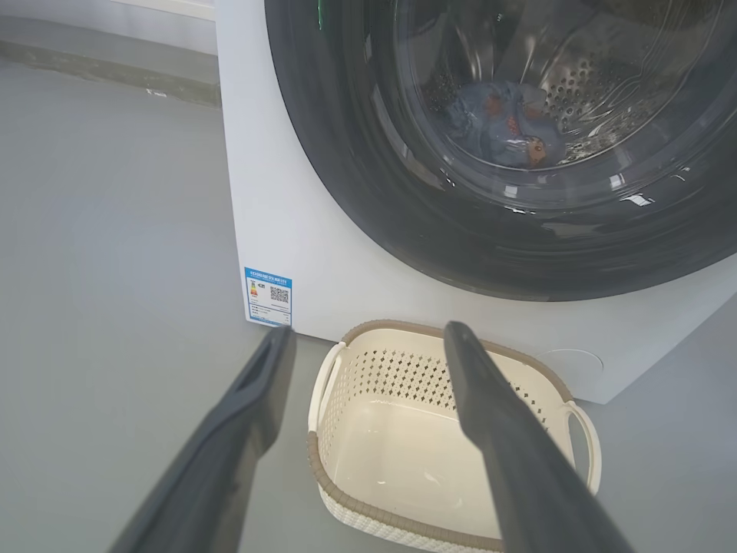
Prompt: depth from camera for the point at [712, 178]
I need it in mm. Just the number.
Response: 291

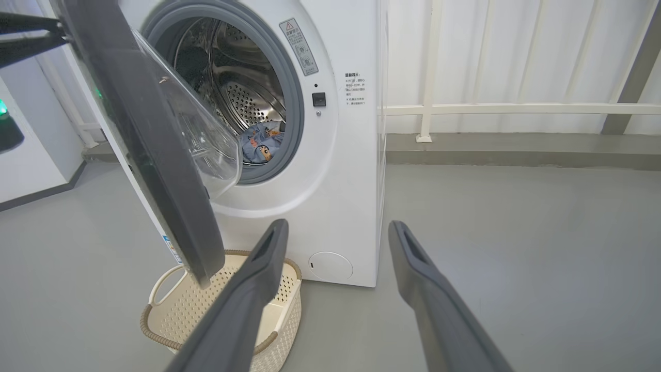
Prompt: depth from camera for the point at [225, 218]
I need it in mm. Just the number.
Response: 575

